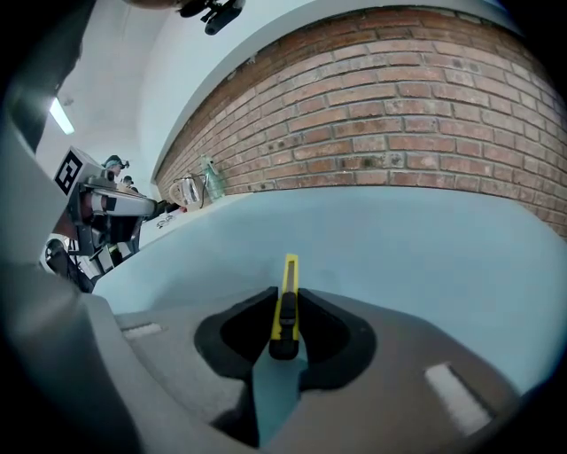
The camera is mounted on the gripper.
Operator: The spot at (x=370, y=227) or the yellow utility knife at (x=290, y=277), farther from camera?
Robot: spot at (x=370, y=227)
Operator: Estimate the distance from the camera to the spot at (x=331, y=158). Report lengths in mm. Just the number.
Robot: 452
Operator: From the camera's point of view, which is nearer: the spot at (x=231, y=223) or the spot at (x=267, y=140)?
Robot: spot at (x=231, y=223)
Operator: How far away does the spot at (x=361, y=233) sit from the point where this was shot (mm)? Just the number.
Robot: 198
